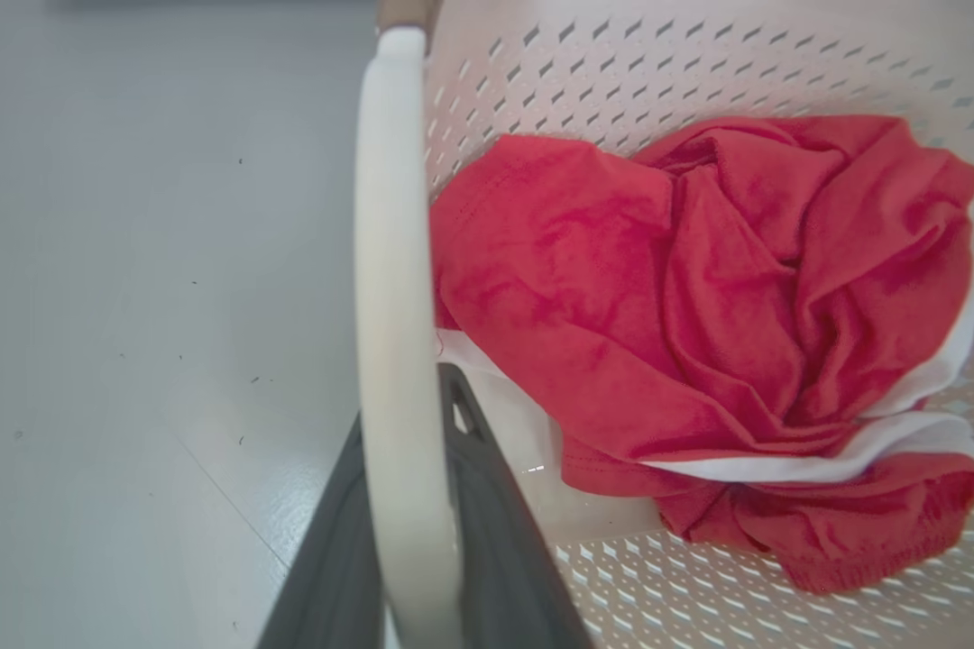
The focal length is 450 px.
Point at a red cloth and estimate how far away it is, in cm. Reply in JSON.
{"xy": [707, 287], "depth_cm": 17.1}
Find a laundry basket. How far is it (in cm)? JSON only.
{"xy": [595, 70], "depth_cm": 16.0}
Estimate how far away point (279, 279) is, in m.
0.264
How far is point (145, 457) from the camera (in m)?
0.243
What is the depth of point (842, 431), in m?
0.160
